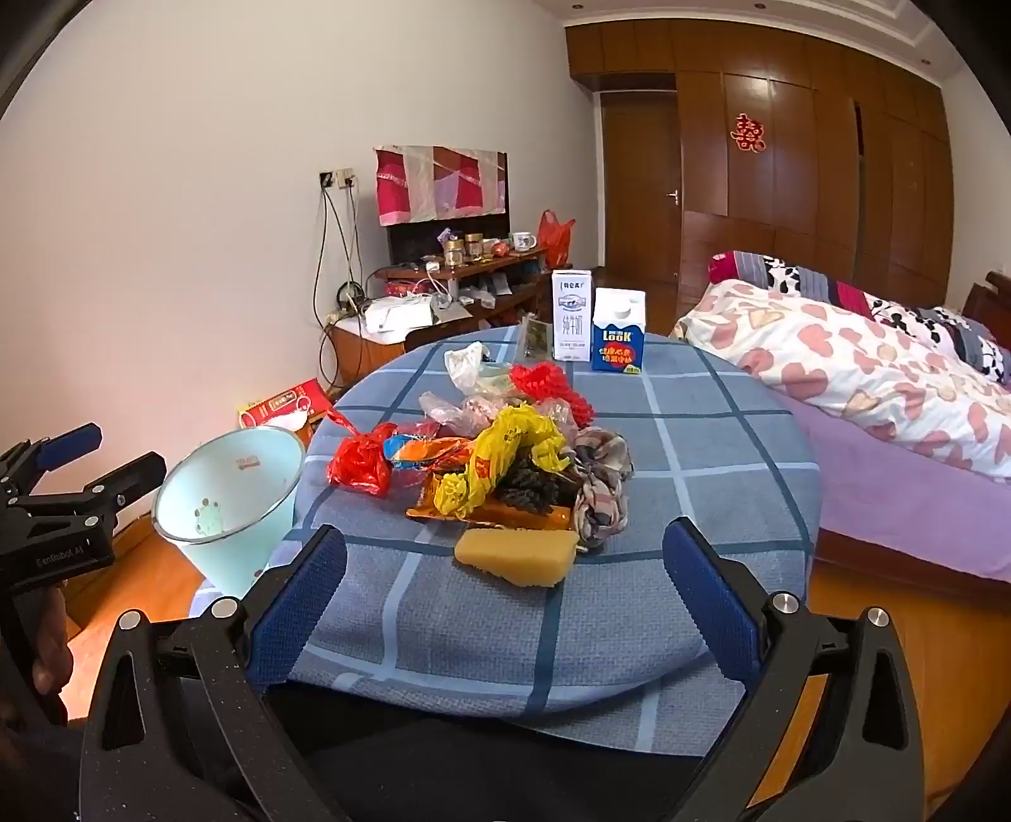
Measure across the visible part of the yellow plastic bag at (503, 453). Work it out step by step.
Actual size ~ 9.3 cm
Endpoints: (440, 483), (557, 429)
Apparent size = sqrt((557 - 440)**2 + (483 - 429)**2) = 129 px
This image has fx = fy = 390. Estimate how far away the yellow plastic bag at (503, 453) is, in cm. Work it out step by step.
Distance from the camera = focal length * actual size / apparent size = 390 * 9.3 / 129 = 28.1 cm
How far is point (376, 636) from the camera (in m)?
0.223
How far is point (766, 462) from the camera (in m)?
0.323
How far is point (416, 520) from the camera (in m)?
0.306
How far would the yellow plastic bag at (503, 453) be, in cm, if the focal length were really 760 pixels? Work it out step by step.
Distance from the camera = focal length * actual size / apparent size = 760 * 9.3 / 129 = 54.8 cm
